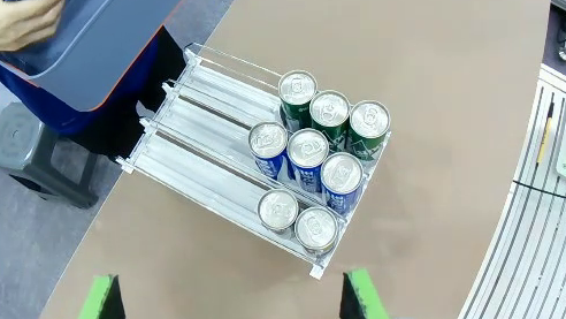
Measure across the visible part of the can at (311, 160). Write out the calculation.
Real size ≈ 4.1 cm
Opposite edges: (290, 160), (323, 160)
Size in pixels = 323 - 290 = 33 px
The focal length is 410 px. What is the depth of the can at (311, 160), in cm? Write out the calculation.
Depth = focal length * real size / size in pixels = 410 * 4.1 / 33 = 50.9 cm
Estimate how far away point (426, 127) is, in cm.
61.9
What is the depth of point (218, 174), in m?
0.67
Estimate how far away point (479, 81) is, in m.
0.62
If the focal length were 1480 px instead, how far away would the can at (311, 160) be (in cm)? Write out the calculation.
Depth = focal length * real size / size in pixels = 1480 * 4.1 / 33 = 183.9 cm
